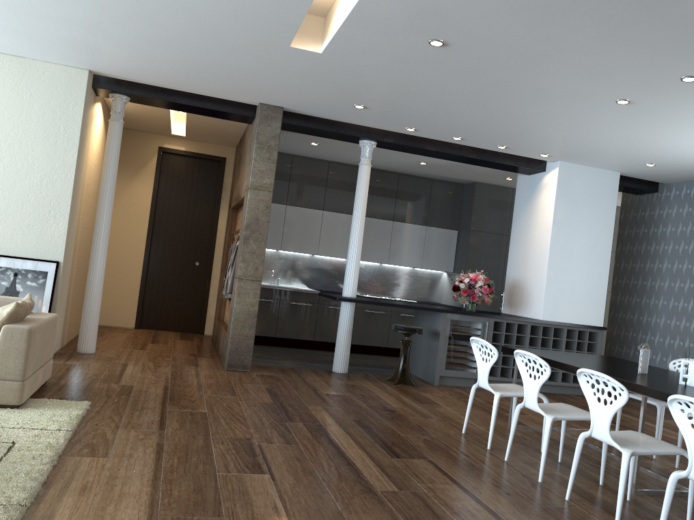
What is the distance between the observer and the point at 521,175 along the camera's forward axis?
8630 mm

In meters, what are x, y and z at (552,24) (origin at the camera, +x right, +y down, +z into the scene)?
(1.35, -1.54, 3.96)

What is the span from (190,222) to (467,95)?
5338 millimetres

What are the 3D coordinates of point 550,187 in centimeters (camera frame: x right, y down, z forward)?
(265, -95, 789)

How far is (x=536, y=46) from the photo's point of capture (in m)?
4.34

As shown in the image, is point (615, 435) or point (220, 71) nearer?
point (615, 435)

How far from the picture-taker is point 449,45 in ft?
14.8

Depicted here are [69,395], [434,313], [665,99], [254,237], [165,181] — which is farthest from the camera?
[165,181]

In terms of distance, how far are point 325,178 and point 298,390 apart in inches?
176

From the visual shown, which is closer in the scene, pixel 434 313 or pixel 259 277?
pixel 259 277

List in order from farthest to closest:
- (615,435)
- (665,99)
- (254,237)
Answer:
(254,237)
(665,99)
(615,435)

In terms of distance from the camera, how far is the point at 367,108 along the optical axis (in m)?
6.44

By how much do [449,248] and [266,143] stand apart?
4.54 meters

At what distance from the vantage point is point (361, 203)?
7512mm

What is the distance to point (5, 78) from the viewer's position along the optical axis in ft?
19.9

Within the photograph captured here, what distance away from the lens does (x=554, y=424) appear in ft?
19.4

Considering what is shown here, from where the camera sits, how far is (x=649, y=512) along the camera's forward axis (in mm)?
3678

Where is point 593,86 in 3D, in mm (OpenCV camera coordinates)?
(2032, -1431, 4985)

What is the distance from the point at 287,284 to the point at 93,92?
14.2ft

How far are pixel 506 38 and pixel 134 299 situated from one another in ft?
22.7

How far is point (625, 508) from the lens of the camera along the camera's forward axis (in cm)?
370

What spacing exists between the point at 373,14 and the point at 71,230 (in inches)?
162

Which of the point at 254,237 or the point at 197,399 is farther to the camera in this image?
the point at 254,237
